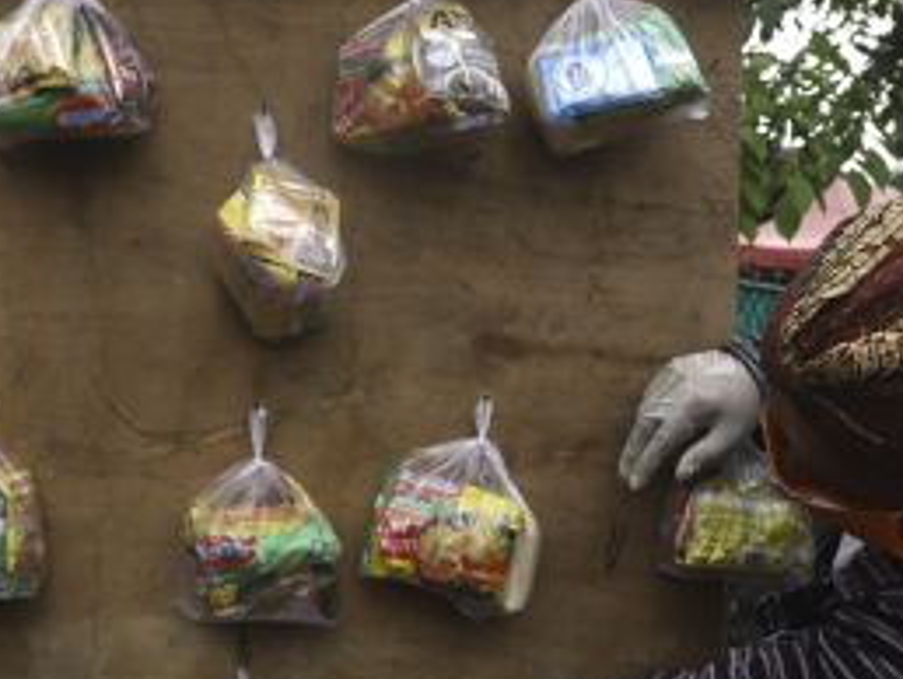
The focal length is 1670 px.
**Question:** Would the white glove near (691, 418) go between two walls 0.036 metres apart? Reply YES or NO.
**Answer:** NO

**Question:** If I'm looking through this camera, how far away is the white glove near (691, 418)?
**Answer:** 1.28 metres

